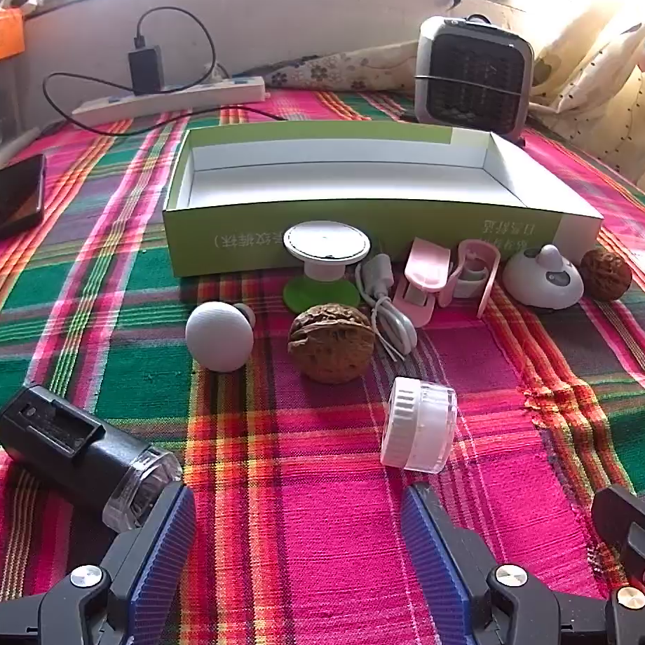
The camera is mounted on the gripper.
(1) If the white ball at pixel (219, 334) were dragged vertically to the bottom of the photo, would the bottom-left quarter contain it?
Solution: yes
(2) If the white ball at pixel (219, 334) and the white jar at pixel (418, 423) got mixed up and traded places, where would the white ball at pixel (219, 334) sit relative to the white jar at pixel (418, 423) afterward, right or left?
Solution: right
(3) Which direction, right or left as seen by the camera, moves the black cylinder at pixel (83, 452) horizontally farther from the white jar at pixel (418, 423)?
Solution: left
